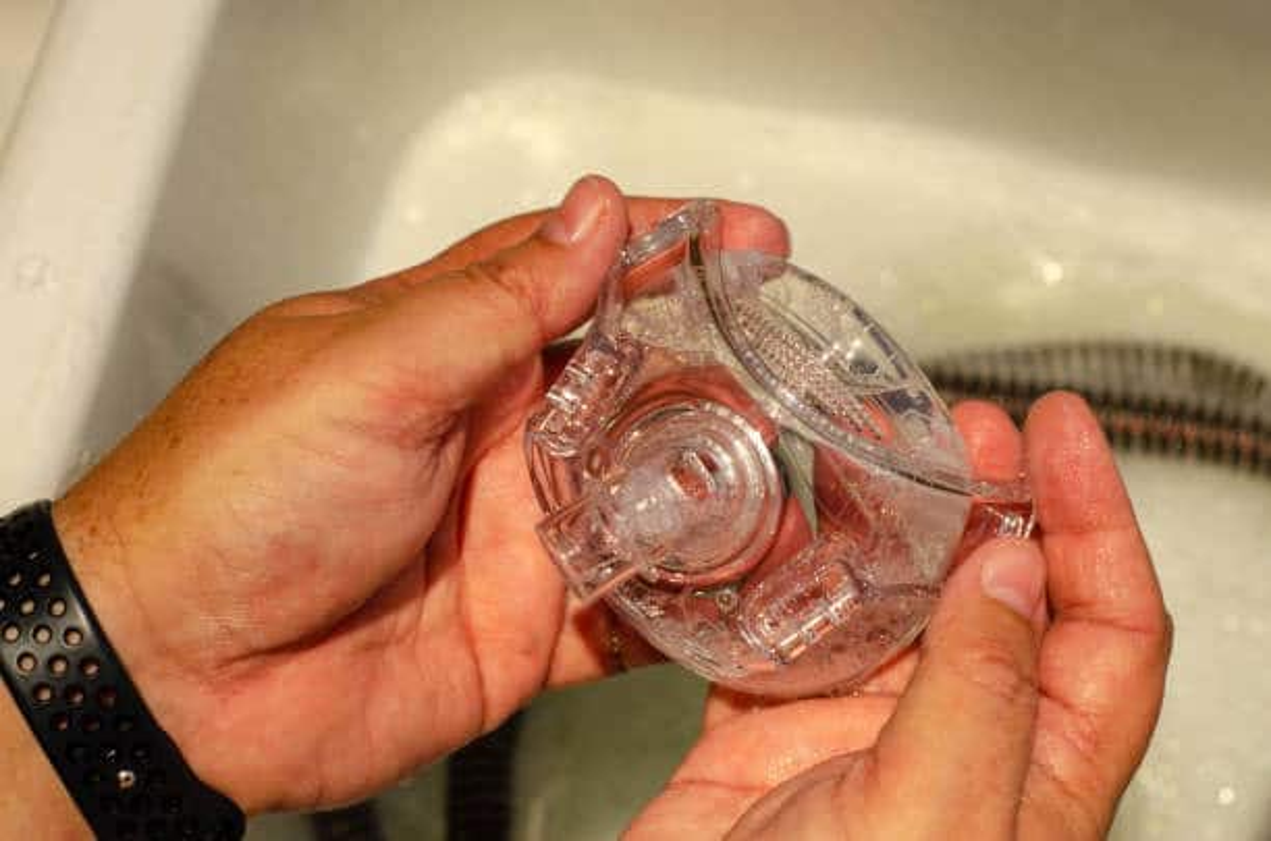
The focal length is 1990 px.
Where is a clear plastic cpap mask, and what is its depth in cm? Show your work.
Pixel: (754, 468)
Endpoints: (601, 297), (912, 638)
Apparent span = √((912 - 601)² + (638 - 297)²) = 462 px
Real span ≈ 8.5 cm
Distance = focal length · real span / apparent span = 1990 · 8.5 / 462 = 36.6 cm
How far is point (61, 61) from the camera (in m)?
0.397
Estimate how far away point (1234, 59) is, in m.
0.472
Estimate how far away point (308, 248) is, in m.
0.476
